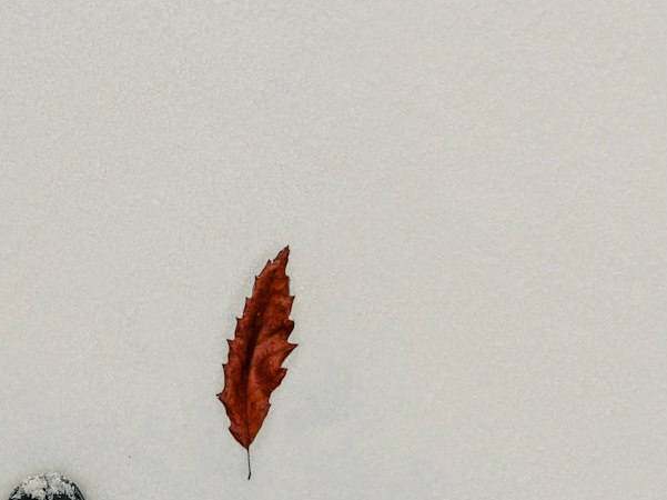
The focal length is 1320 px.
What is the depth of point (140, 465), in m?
0.782
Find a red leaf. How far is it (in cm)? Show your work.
Location: (258, 352)
Edges: (245, 475), (282, 249)
Size in the image = sqrt((282 - 245)**2 + (475 - 249)**2) = 229 px
True size ~ 13.4 cm
Depth = focal length * true size / size in the image = 1320 * 13.4 / 229 = 77.2 cm
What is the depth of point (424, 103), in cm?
78.5
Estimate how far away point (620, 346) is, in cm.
78.0
